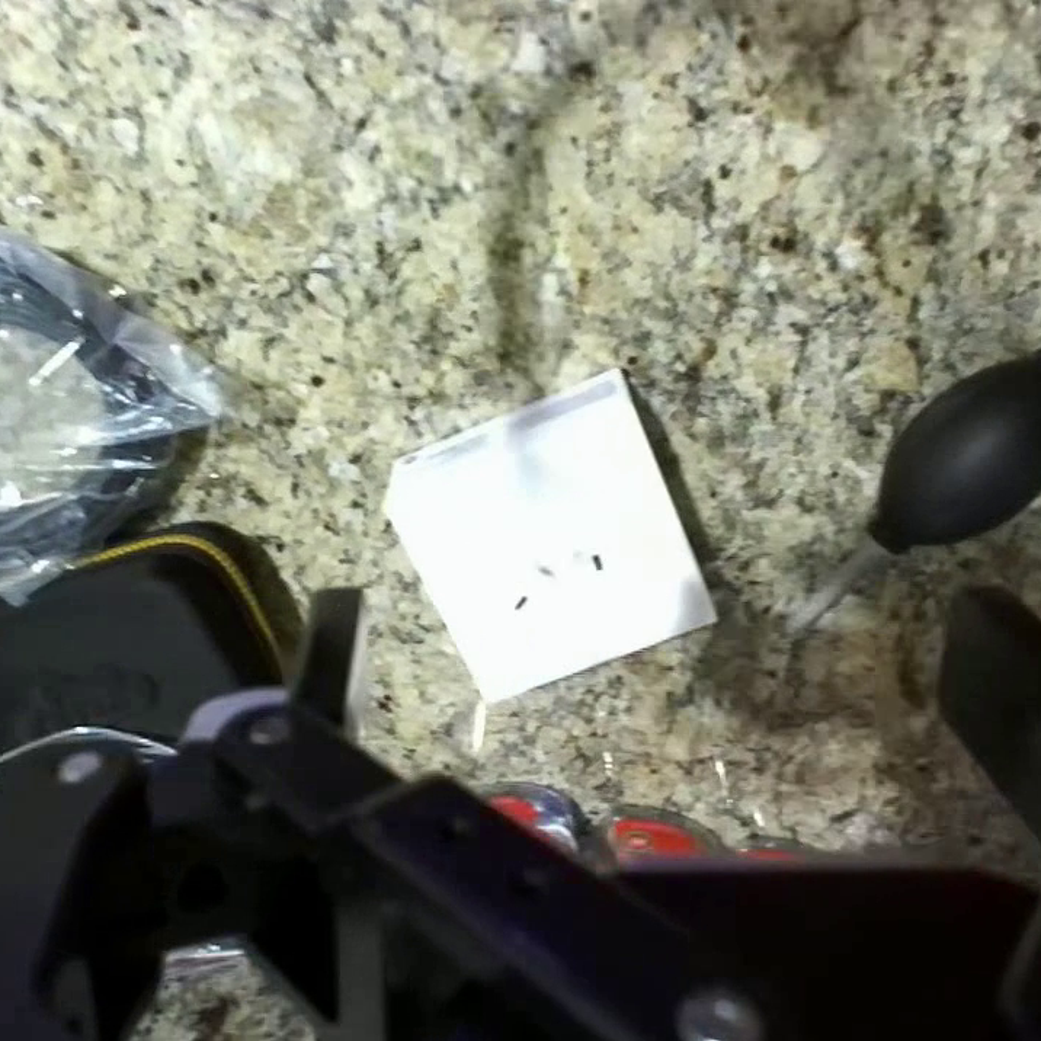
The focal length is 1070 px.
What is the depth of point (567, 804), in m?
0.509
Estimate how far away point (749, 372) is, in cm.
42.5
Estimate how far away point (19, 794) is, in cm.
10.3
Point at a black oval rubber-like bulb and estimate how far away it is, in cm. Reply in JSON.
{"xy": [983, 448], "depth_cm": 38.5}
